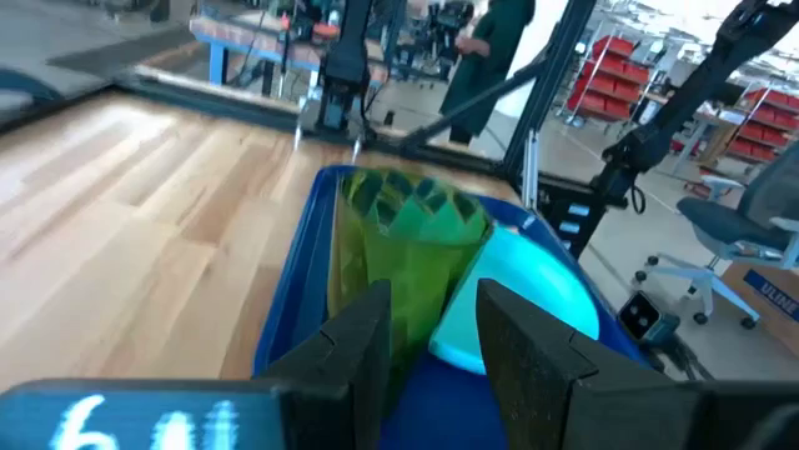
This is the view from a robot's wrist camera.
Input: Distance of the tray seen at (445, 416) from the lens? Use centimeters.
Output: 30.2 cm
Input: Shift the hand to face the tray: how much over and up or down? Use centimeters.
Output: right: 2.2 cm; down: 18.0 cm
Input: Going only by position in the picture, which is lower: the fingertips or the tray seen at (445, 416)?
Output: the tray seen at (445, 416)
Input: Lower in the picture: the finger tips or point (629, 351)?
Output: point (629, 351)
